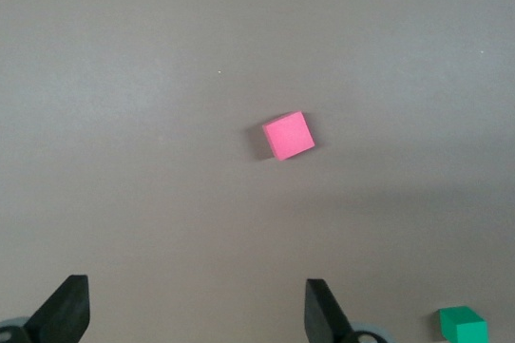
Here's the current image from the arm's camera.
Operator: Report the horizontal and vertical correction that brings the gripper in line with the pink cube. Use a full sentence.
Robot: The sideways and vertical offset from the gripper's axis to the pink cube is 114 mm to the right and 66 mm up.
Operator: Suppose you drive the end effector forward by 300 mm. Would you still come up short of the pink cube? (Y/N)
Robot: Y
